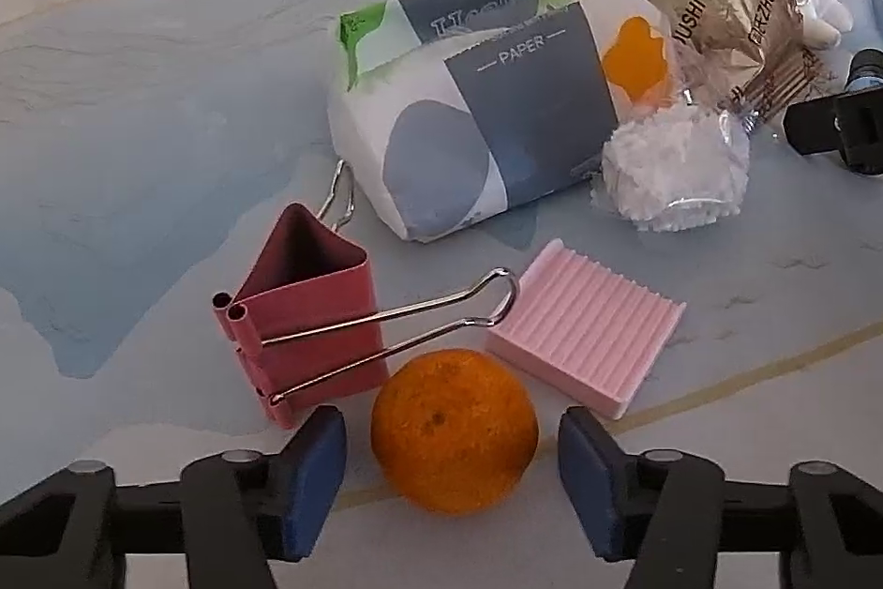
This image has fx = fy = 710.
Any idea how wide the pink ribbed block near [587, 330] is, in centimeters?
4.2 centimeters
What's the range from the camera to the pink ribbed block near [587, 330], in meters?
0.190 meters
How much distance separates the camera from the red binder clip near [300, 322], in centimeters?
15.6 centimeters
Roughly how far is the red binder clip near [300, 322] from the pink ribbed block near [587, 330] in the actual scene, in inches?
3.1 inches
